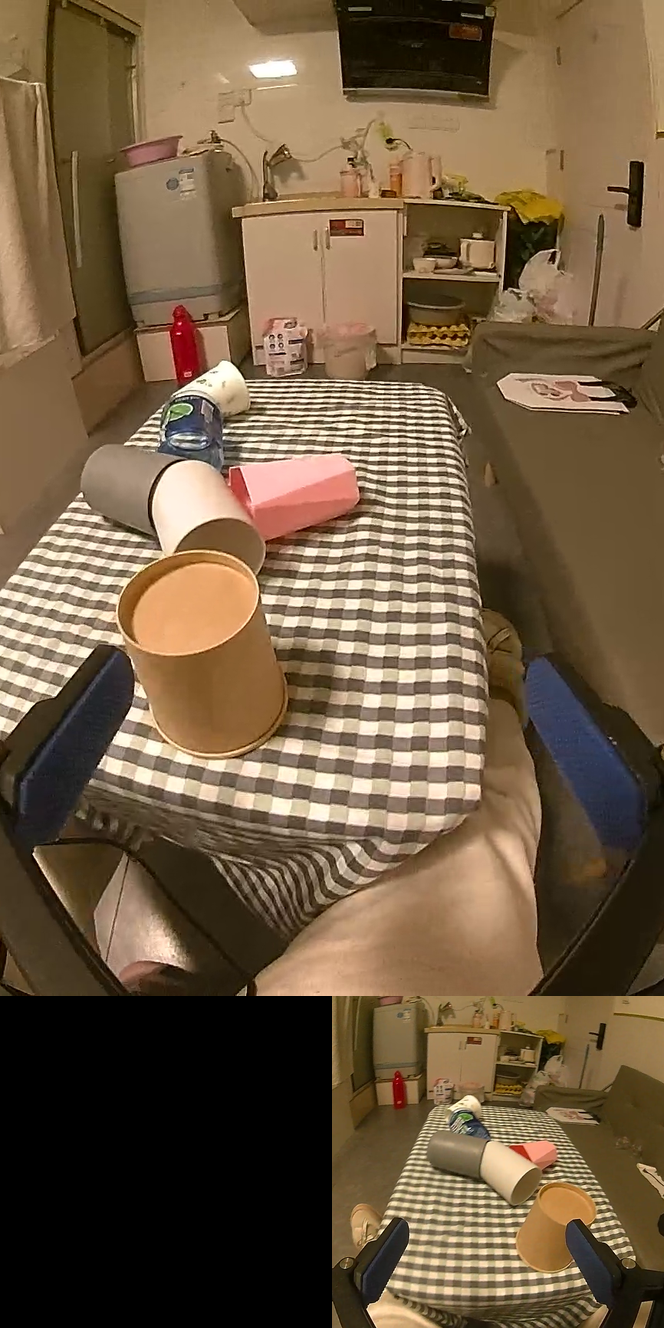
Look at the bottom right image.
Of the bench seen at 460,1235 and the brown paper cup seen at 556,1225, the camera is closer to the brown paper cup.
Of the spot at 479,1198 and the spot at 564,1007, the camera is closer to the spot at 479,1198.
Of the spot at 541,1164 and the spot at 573,1298, the camera is closer to the spot at 573,1298.
Of the spot at 599,1054 and the spot at 541,1146, the camera is closer to the spot at 541,1146.
